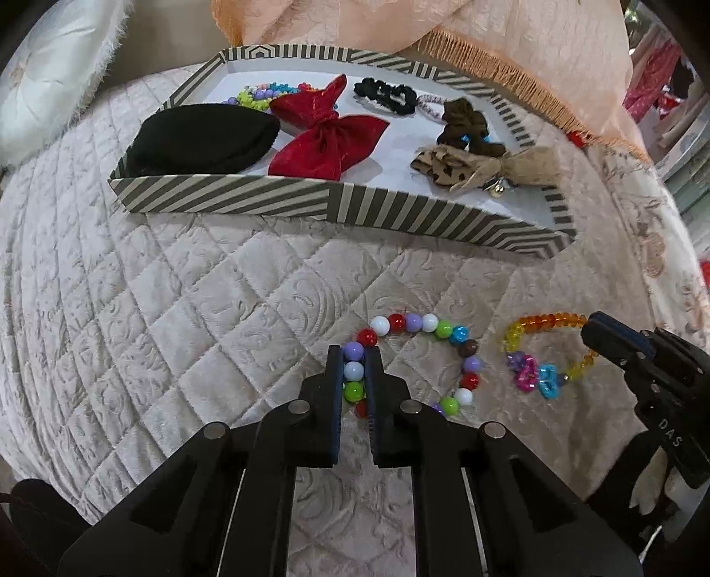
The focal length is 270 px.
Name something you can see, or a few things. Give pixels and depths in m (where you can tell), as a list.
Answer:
- quilted cream bedspread (185, 310): 0.126 m
- round-bead multicolour bracelet (443, 331)

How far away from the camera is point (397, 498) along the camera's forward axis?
104 millimetres

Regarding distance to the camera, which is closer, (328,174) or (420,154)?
(328,174)

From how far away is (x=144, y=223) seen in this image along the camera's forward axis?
0.465 ft

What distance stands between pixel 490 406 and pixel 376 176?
16.4cm

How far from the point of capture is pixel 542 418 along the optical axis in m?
0.127

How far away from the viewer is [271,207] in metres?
0.145

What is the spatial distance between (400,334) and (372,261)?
44 millimetres

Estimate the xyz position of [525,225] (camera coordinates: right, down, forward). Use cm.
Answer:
(10.8, -4.1, 14.2)

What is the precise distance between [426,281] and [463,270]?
2.9 cm

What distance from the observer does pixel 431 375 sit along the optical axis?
133 mm

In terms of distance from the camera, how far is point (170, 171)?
124mm

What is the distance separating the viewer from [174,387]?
0.109 meters

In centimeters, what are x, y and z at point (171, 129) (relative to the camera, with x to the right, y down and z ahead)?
(-11.1, -10.0, 12.0)

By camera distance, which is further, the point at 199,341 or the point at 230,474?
the point at 199,341

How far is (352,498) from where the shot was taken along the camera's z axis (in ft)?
0.335

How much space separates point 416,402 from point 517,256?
15.2 cm

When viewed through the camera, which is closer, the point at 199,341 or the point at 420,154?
the point at 199,341
